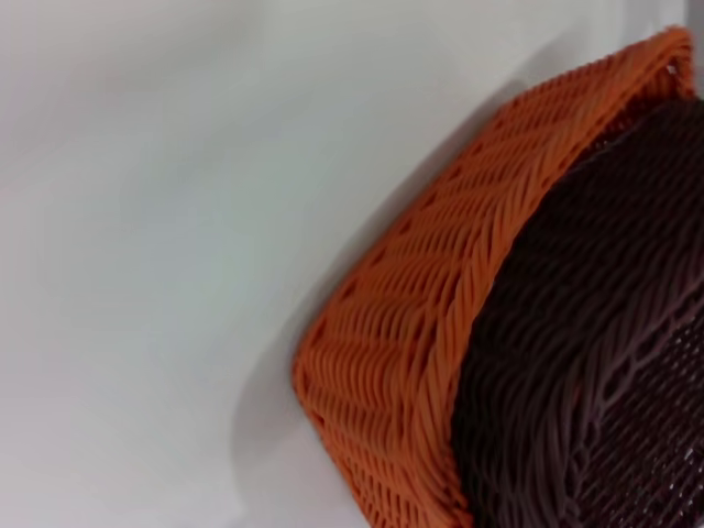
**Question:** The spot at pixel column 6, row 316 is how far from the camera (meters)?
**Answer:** Estimated at 0.189 m.

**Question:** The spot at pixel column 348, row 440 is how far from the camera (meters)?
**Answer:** Estimated at 0.258 m.

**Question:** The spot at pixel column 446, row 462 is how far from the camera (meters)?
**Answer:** Estimated at 0.210 m.

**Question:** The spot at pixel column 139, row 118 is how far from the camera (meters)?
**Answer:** Estimated at 0.210 m.

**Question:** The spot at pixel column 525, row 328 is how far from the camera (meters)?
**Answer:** Estimated at 0.215 m.

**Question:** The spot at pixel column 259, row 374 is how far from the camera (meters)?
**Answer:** Estimated at 0.273 m.

